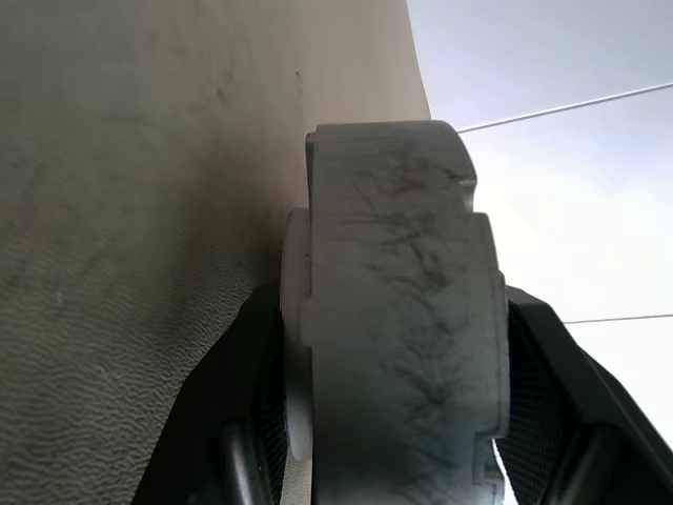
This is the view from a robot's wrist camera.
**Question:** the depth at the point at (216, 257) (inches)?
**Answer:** 3.9in

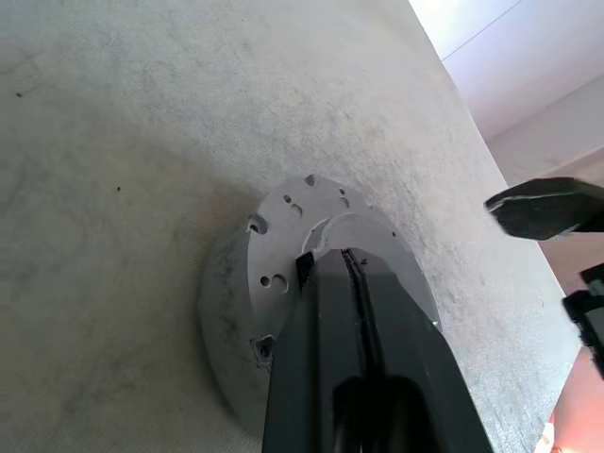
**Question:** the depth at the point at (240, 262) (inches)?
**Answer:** 3.8in

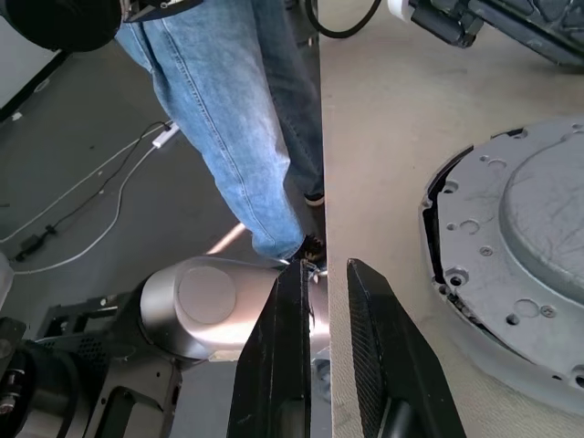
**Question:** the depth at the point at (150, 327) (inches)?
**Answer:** 11.2in

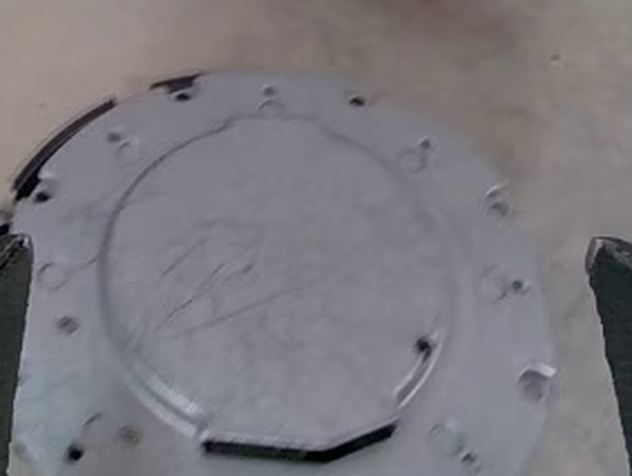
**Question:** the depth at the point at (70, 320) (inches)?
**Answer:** 6.2in

